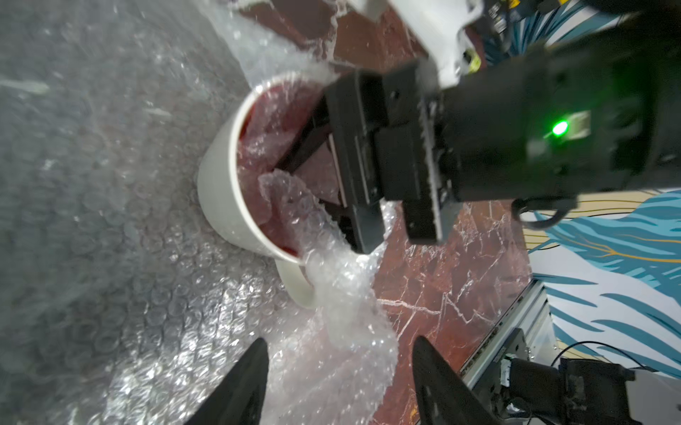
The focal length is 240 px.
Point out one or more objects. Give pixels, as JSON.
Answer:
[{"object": "white mug", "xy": [220, 191]}]

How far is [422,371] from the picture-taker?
84 mm

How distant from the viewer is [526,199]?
0.322ft

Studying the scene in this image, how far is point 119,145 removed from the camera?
135mm

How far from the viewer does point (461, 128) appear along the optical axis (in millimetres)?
96

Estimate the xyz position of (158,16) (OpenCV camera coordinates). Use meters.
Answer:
(-0.119, -0.121, 0.156)

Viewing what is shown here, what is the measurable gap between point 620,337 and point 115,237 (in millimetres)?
817

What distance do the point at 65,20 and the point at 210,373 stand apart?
0.665 ft

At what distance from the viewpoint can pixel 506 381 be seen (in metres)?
0.34

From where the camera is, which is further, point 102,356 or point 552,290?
point 552,290

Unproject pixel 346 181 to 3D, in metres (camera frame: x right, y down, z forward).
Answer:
(0.003, -0.011, 0.094)

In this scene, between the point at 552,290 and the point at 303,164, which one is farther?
the point at 552,290

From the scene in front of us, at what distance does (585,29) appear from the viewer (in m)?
0.47

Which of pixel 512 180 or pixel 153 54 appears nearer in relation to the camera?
pixel 512 180

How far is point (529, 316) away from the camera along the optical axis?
479mm

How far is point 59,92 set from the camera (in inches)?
4.86

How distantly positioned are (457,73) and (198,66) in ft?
0.55

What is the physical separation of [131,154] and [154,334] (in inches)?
3.81
